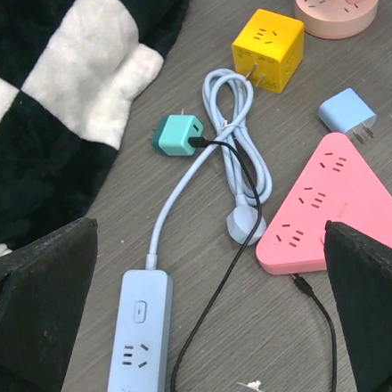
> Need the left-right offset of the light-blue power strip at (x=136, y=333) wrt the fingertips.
left: 6.7 cm
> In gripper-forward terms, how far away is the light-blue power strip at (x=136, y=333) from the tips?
about 3.1 cm
